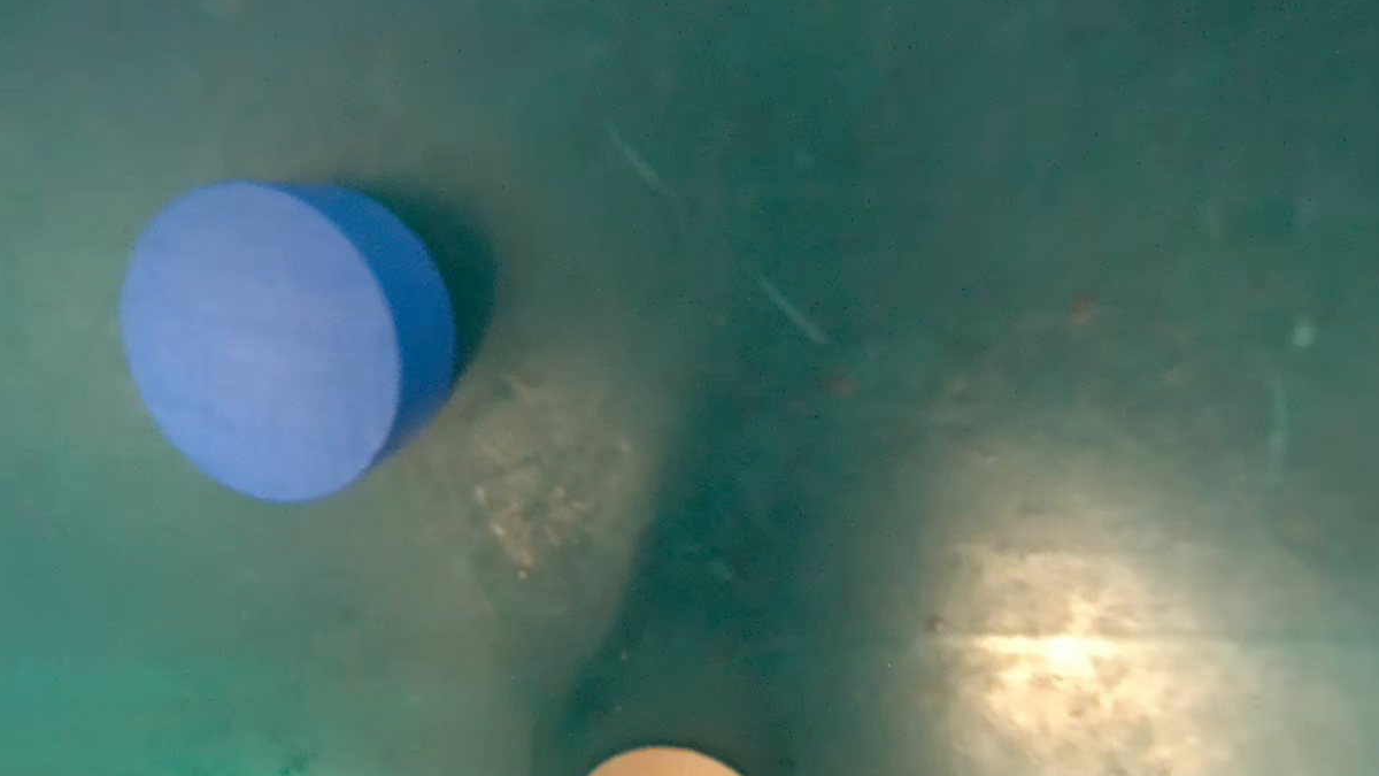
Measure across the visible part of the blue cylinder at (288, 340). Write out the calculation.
Actual size ~ 2.9 cm
Edges: (288, 185), (288, 500)
Apparent size = 500 - 185 = 315 px
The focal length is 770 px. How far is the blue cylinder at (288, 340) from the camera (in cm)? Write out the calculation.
Distance from the camera = focal length * actual size / apparent size = 770 * 2.9 / 315 = 7.1 cm
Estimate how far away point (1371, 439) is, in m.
0.075
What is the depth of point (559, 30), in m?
0.076
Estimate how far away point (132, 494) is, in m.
0.100
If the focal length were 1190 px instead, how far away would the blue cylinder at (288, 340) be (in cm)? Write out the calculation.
Distance from the camera = focal length * actual size / apparent size = 1190 * 2.9 / 315 = 11.0 cm
